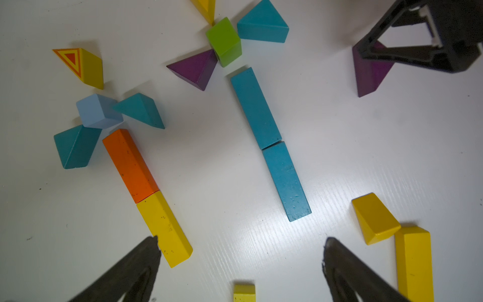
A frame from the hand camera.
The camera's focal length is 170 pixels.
Along the gripper's pointing direction, would the green cube lie beyond a 30 cm advance? (yes/no)
no
Would you say the green cube is left or right of the gripper? Use a full sentence.
To center on the green cube, the arm must translate left.
Before grasping the yellow bar at (175, 247), what lateral and vertical alignment move is needed? (Unit: centimetres) Use a full sentence.
Aiming the tool tip at the yellow bar at (175, 247) without moving forward requires 8.5 cm to the left and 11.3 cm down.
Check whether the orange bar at (123, 151) sits less than 10 cm away from the jaw tips. (yes/no)
no
How much does the wrist need to advance for the fingertips to be even with the yellow bar at (175, 247)? (Unit: centimetres) Use a full sentence.
The gripper's remaining advance to be level with the yellow bar at (175, 247) is 7.9 cm.
